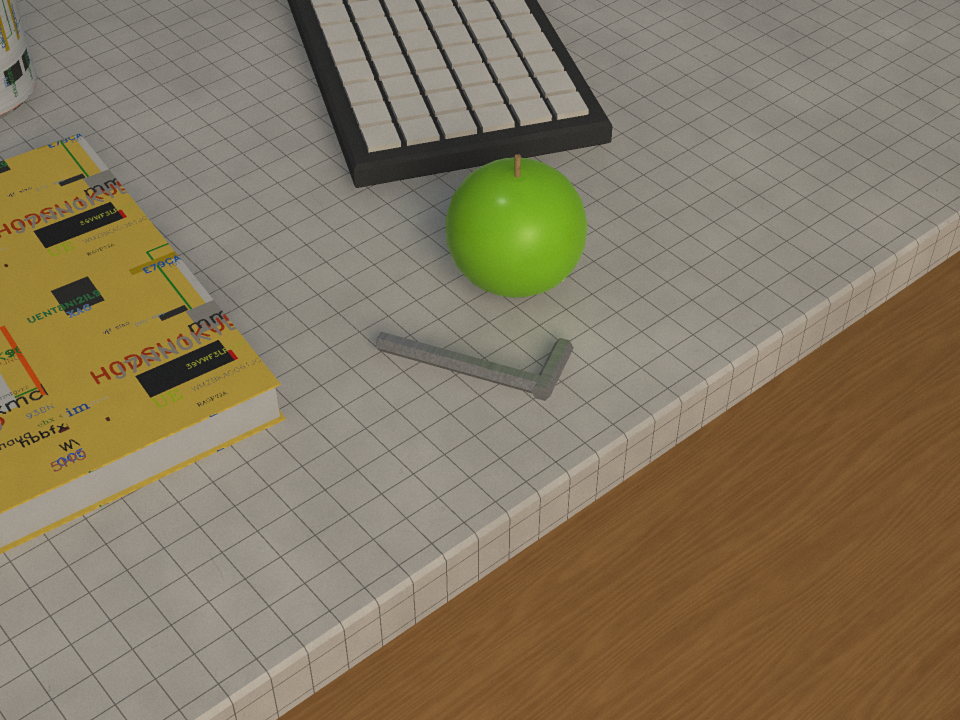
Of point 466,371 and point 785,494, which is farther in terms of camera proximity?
point 785,494

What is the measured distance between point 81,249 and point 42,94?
159 millimetres

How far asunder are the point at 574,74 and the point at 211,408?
0.930ft

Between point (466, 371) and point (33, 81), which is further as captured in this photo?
point (33, 81)

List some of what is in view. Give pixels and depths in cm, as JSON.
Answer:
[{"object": "hex key", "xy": [481, 366], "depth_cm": 57.1}]

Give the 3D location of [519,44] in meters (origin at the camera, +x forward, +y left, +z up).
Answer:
(0.723, -0.021, 0.165)

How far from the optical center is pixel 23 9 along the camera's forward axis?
2.560ft

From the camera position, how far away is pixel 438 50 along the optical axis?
719 millimetres

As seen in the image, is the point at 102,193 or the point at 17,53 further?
the point at 17,53

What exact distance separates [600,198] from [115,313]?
23.3 centimetres

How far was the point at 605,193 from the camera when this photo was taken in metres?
0.663

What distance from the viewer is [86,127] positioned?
2.300 ft

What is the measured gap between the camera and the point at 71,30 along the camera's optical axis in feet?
2.509

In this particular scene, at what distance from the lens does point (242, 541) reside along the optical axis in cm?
51.7

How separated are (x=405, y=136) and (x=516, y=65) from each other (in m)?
0.082

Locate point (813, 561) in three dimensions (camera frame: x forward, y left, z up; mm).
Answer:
(1507, -363, -219)

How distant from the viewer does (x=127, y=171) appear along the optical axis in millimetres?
675

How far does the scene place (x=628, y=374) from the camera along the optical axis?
57.8 centimetres
